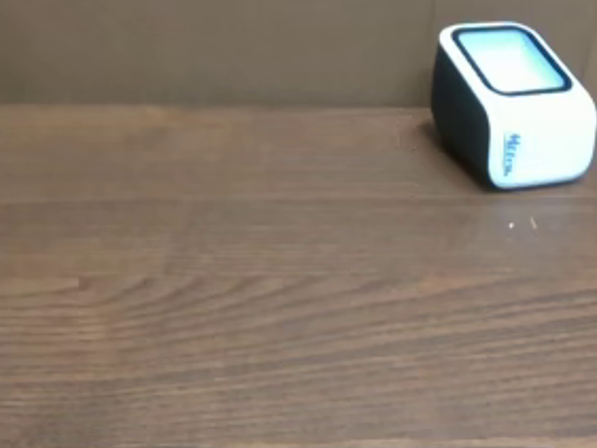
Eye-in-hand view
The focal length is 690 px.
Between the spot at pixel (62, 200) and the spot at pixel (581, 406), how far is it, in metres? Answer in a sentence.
The spot at pixel (581, 406) and the spot at pixel (62, 200) sit about 0.337 m from each other.
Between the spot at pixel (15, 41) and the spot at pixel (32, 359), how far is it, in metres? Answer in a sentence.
The spot at pixel (32, 359) and the spot at pixel (15, 41) sit about 0.358 m from each other.
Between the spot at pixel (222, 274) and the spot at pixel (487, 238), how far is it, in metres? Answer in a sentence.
The spot at pixel (487, 238) and the spot at pixel (222, 274) sit about 0.172 m from each other.
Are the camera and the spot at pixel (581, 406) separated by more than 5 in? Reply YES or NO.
YES
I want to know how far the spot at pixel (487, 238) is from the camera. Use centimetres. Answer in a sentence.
The spot at pixel (487, 238) is at a depth of 44.6 cm.
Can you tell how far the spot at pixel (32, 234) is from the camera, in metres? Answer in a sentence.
The spot at pixel (32, 234) has a depth from the camera of 0.427 m.
